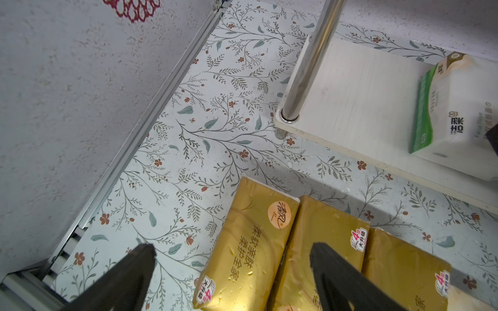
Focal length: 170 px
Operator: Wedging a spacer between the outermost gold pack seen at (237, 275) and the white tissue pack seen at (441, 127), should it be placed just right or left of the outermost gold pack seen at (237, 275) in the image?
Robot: right
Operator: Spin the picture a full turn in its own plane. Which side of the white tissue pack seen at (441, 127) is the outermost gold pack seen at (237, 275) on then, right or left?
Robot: left
